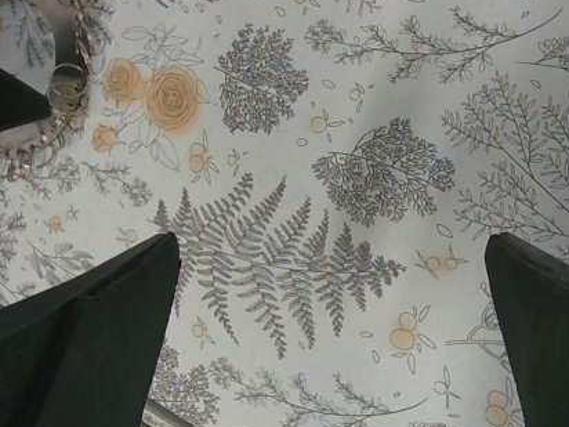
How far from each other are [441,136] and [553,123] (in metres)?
0.053

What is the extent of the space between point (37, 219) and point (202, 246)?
13.3 cm

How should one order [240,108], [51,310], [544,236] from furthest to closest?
[240,108]
[544,236]
[51,310]

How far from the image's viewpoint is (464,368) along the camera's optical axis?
26.9cm

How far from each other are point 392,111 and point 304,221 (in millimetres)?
77

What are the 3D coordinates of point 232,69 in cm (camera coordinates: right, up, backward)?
(-3.0, 8.4, -31.4)

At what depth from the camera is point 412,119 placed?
271 mm

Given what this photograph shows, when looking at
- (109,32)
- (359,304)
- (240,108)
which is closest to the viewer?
(359,304)

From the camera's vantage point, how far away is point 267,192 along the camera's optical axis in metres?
0.309

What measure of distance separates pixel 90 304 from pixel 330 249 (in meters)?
0.203

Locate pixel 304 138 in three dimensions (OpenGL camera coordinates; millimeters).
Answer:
(11, 41, -297)

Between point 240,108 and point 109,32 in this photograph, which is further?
point 109,32

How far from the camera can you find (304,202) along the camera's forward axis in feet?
0.983

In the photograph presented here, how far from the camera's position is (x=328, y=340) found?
0.300 meters

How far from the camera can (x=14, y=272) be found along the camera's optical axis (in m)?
0.399

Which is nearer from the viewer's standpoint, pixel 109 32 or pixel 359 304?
pixel 359 304

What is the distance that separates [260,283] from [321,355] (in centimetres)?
5.3

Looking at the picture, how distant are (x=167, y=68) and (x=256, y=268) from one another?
13.3 centimetres

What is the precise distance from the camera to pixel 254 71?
30.7 centimetres

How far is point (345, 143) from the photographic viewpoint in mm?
287

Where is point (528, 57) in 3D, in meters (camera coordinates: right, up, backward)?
(0.116, 0.074, -0.244)

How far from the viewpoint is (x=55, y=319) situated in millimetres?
92

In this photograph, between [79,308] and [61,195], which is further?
[61,195]
